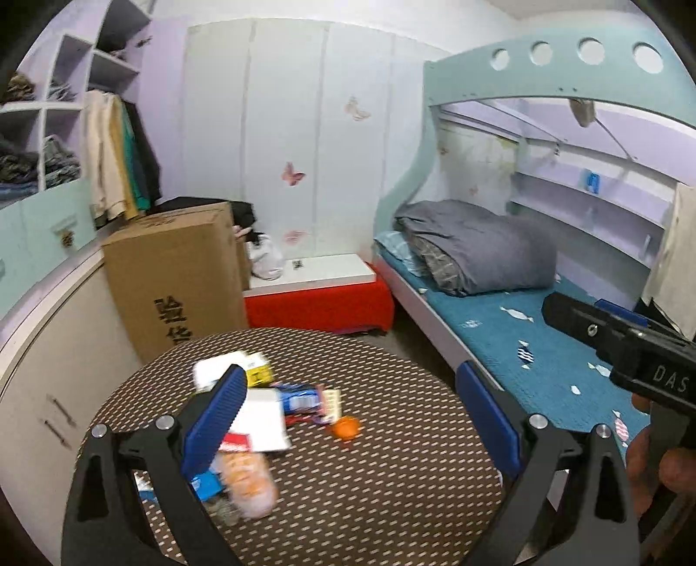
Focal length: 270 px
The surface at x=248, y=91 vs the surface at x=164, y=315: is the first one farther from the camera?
yes

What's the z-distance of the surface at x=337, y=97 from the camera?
1164 millimeters

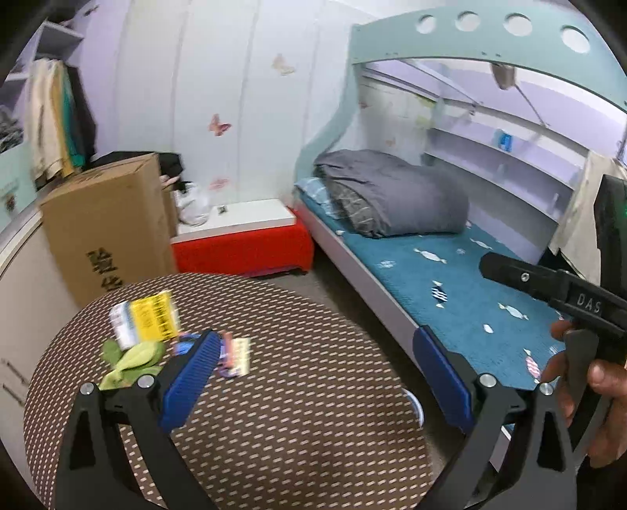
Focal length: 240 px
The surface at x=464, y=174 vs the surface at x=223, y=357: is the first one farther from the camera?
yes

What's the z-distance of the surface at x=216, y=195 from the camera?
1343 millimeters

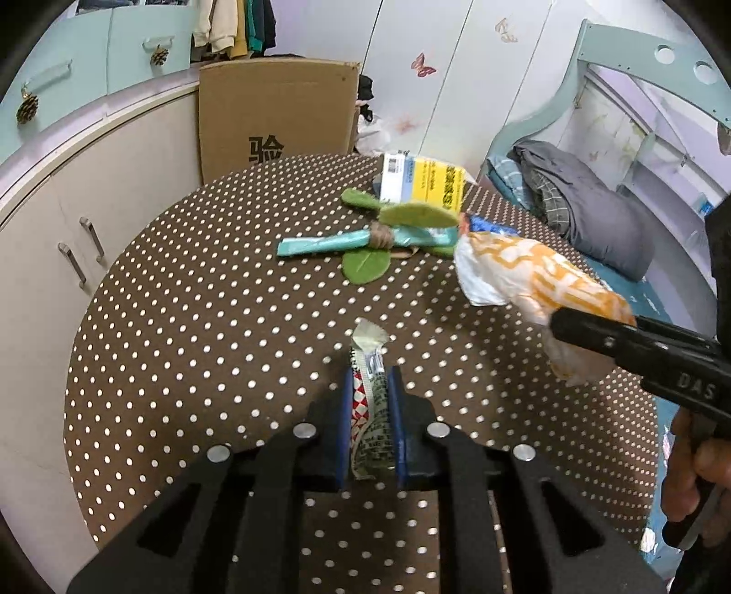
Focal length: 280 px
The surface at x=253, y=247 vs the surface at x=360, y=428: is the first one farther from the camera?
yes

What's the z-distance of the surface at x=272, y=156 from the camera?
683 millimeters

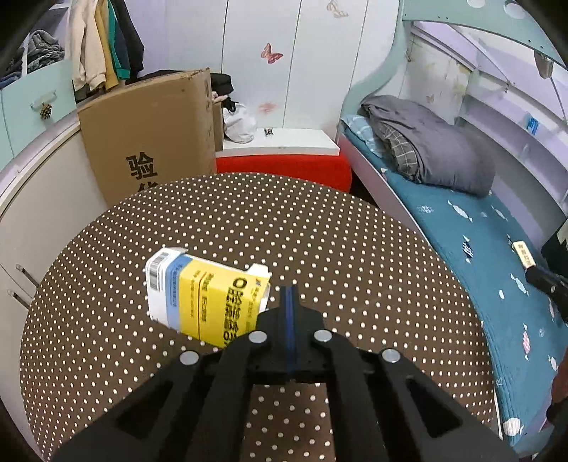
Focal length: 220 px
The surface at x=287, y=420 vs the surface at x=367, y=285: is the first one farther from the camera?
no

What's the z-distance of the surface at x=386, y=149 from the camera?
1006 millimeters

